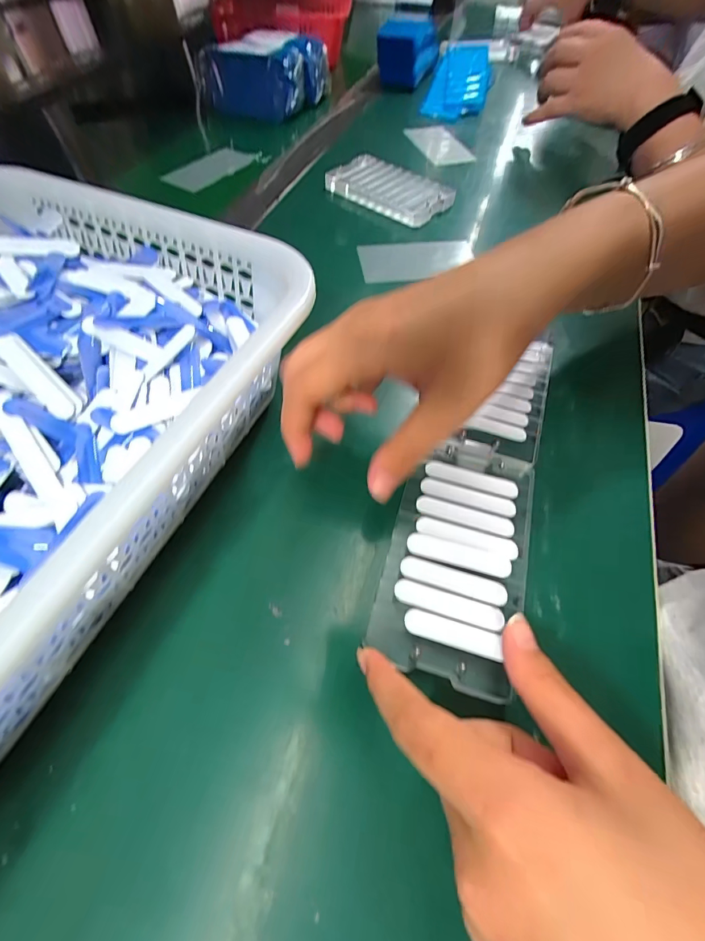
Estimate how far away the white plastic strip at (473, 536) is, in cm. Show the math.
Endpoints: (416, 521), (518, 552)
Real size ≈ 5.5 cm
Size in the image = √((518 - 416)² + (552 - 521)²) = 107 px
Focal length ≈ 400 px
Depth = focal length · real size / size in the image = 400 · 5.5 / 107 = 20.6 cm
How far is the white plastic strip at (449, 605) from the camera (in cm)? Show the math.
Endpoints: (394, 589), (504, 623)
Real size ≈ 5.4 cm
Size in the image = √((504 - 394)² + (623 - 589)²) = 115 px
Depth = focal length · real size / size in the image = 400 · 5.4 / 115 = 18.8 cm
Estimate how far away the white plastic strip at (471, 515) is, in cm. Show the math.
Endpoints: (416, 503), (514, 530)
Real size ≈ 5.4 cm
Size in the image = √((514 - 416)² + (530 - 503)²) = 102 px
Depth = focal length · real size / size in the image = 400 · 5.4 / 102 = 21.2 cm
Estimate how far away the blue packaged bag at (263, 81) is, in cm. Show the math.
Endpoints: (197, 76), (329, 76)
Real size ≈ 18.3 cm
Size in the image = 329 - 197 = 132 px
Depth = focal length · real size / size in the image = 400 · 18.3 / 132 = 55.5 cm
